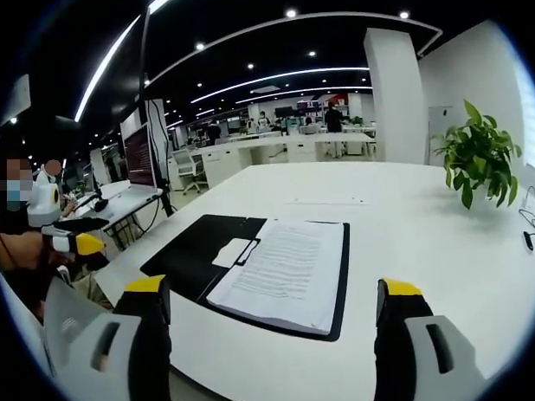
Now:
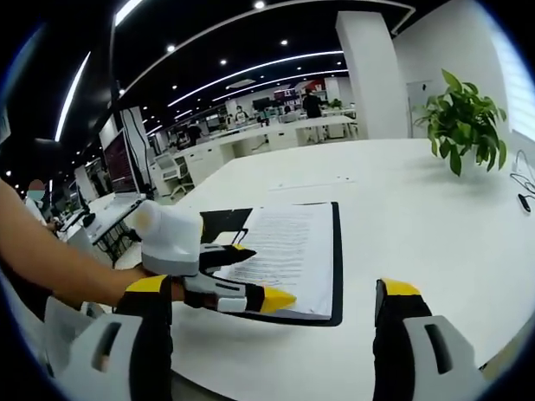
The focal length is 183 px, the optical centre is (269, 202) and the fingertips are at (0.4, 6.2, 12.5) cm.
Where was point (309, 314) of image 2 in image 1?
[310, 328]
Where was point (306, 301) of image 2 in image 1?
[308, 316]
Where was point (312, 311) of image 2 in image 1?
[313, 326]
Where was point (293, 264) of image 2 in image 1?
[300, 279]
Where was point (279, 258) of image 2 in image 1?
[287, 272]
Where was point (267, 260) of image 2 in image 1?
[276, 272]
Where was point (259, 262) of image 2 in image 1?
[268, 274]
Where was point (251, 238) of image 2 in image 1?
[263, 249]
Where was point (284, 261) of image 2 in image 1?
[292, 275]
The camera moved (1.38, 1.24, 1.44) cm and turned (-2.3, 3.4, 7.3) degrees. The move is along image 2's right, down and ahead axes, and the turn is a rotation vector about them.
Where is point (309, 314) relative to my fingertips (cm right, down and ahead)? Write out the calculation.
In image 1: (310, 328)
Lens distortion: too large to triangulate
Depth by eye: about 20.7 cm
Right of the camera: about 5.3 cm
Down from the camera: about 14.9 cm
Offset = (right, down, depth) - fingertips = (5.3, 14.9, 20.7) - (0.4, 6.2, 12.5) = (4.9, 8.7, 8.2) cm
Would closing now pinch that exact spot? no
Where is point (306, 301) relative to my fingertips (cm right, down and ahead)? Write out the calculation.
In image 1: (308, 316)
Lens distortion: too large to triangulate
Depth by eye: about 22.4 cm
Right of the camera: about 5.1 cm
Down from the camera: about 13.8 cm
Offset = (right, down, depth) - fingertips = (5.1, 13.8, 22.4) - (0.4, 6.2, 12.5) = (4.7, 7.6, 9.9) cm
Would closing now pinch that exact spot? no
